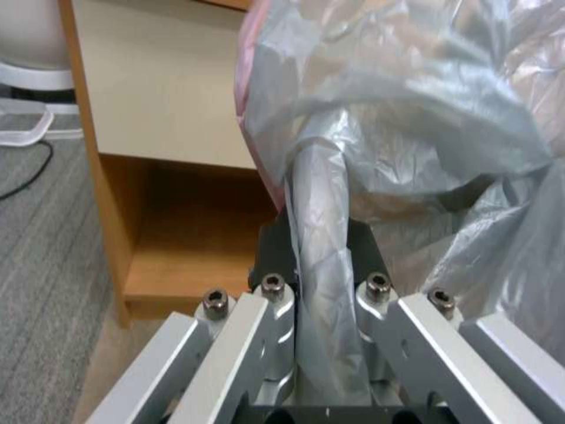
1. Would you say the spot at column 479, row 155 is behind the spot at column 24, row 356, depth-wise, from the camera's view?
no
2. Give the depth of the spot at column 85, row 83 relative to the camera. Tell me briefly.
Around 12.2 inches.
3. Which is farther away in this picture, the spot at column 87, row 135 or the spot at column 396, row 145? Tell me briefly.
Farther: the spot at column 87, row 135
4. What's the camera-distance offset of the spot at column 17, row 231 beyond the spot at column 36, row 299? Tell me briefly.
Around 3.1 inches, I think.
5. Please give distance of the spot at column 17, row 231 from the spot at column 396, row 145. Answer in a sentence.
That's roughly 30.0 inches.
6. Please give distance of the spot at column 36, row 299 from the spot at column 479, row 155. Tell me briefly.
~26.5 inches
